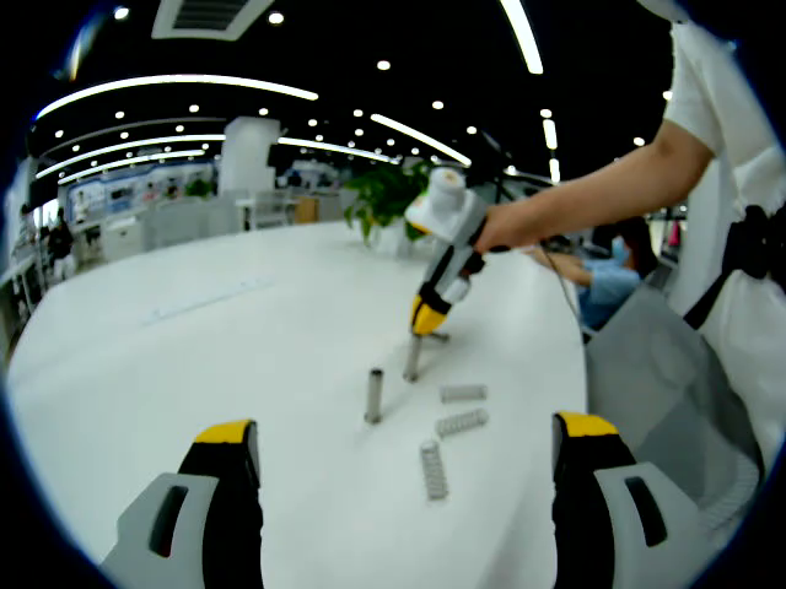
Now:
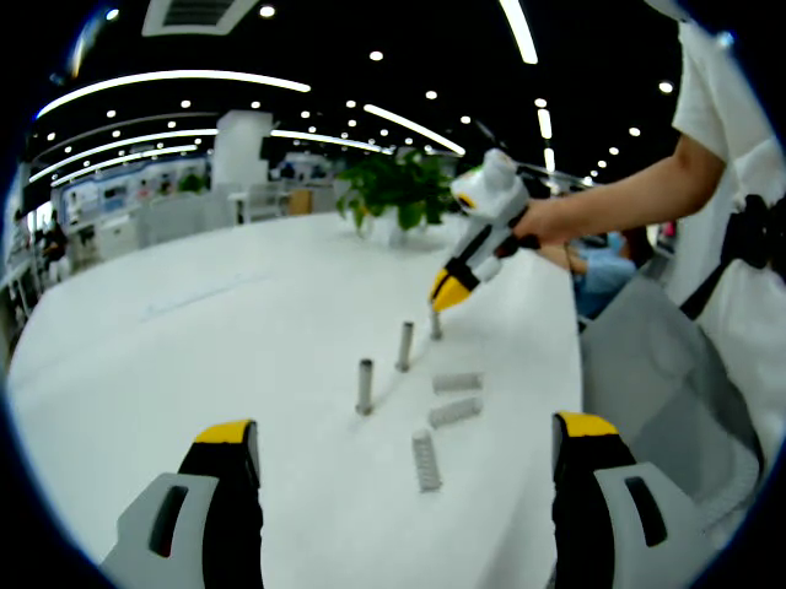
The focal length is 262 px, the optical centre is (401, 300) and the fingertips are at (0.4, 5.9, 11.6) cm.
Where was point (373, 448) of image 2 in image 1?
[381, 458]
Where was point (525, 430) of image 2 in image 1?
[526, 438]
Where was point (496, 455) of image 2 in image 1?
[501, 464]
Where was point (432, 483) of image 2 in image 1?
[439, 492]
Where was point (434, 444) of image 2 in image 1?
[441, 454]
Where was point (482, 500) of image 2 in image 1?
[487, 507]
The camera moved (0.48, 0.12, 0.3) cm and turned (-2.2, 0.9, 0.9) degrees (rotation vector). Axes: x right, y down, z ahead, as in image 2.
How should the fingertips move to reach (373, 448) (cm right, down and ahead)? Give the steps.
Match in image 1: (381, 458)
Lens distortion: too large to triangulate
Depth ≈ 18.8 cm
Right of the camera ≈ -2.2 cm
Down from the camera ≈ 12.1 cm
From the fingertips = (right, down, depth) − fingertips = (-2.2, 12.1, 18.8) − (0.4, 5.9, 11.6) = (-2.6, 6.2, 7.2) cm
Between the fingers? no
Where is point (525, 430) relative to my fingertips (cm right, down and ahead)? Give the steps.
Match in image 1: (526, 438)
Lens distortion: too large to triangulate
Depth ≈ 21.4 cm
Right of the camera ≈ 12.2 cm
Down from the camera ≈ 12.8 cm
From the fingertips = (right, down, depth) − fingertips = (12.2, 12.8, 21.4) − (0.4, 5.9, 11.6) = (11.8, 6.9, 9.8) cm
Between the fingers? no
